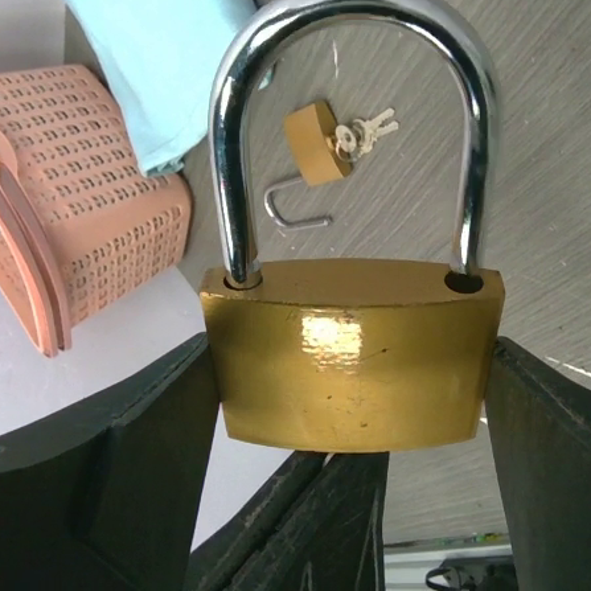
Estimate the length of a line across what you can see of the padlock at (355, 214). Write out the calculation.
Actual size ≈ 5.4 cm
Edge pixels: (218, 214), (481, 214)
Apparent size = 481 - 218 = 263 px
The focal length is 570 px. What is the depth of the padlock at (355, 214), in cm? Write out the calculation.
Distance = focal length * actual size / apparent size = 570 * 5.4 / 263 = 11.7 cm
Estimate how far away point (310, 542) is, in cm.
15.2
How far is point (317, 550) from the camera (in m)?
0.15
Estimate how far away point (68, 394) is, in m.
0.68
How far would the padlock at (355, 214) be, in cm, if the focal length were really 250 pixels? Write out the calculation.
Distance = focal length * actual size / apparent size = 250 * 5.4 / 263 = 5.1 cm
